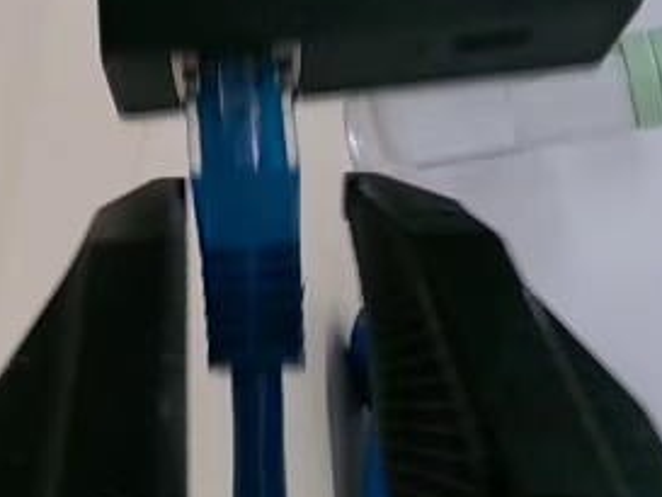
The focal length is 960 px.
The distance from the camera to the spot at (x=532, y=335) is 3 inches.
The distance from the camera to the spot at (x=115, y=345) is 3 inches.
The distance from the camera to the spot at (x=265, y=318) is 4 inches.
The distance from the camera to the spot at (x=107, y=8) is 4 inches.
The distance from the camera to the spot at (x=260, y=221) is 4 inches.
The distance from the camera to the spot at (x=90, y=413) is 3 inches.
